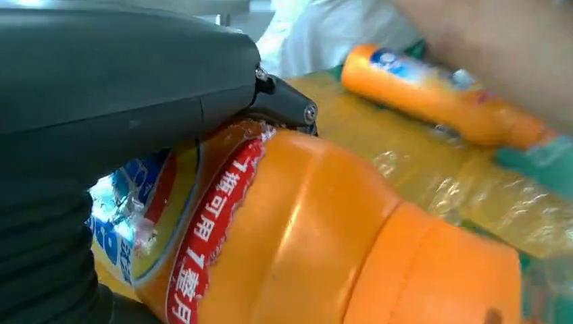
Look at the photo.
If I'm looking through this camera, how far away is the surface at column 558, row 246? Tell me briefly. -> Close to 9.7 inches.
